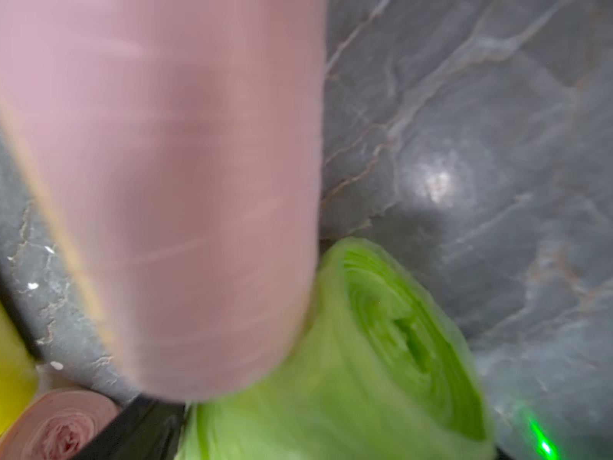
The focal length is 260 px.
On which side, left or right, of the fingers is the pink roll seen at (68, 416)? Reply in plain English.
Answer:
Relative to the end effector, the pink roll seen at (68, 416) falls on the left.
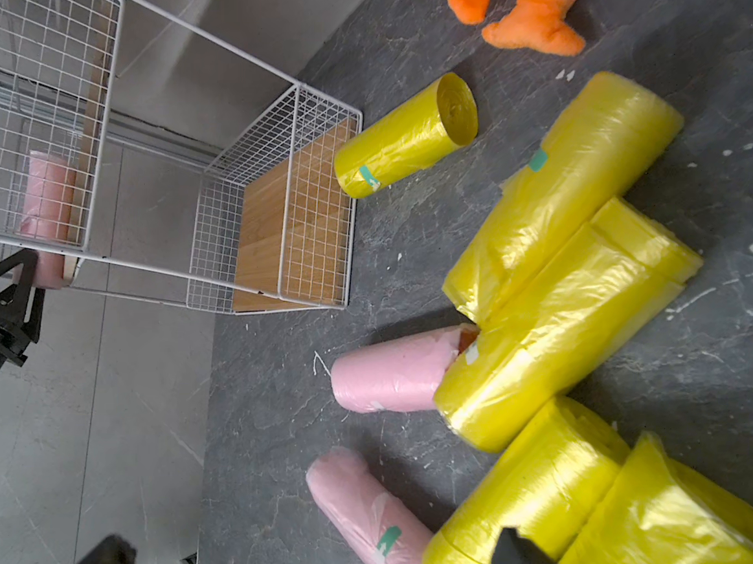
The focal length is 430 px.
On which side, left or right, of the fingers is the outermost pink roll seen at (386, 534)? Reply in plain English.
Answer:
Relative to the end effector, the outermost pink roll seen at (386, 534) falls on the right.
